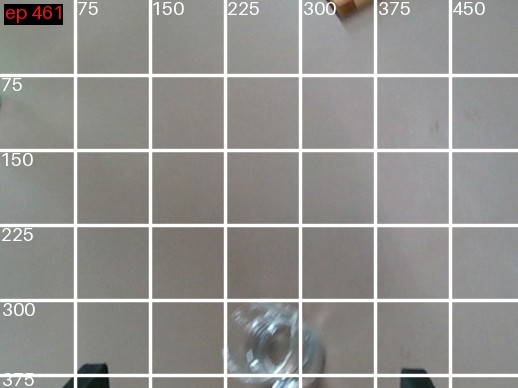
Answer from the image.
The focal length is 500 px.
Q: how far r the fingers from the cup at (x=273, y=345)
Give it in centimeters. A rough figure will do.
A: 19 centimeters
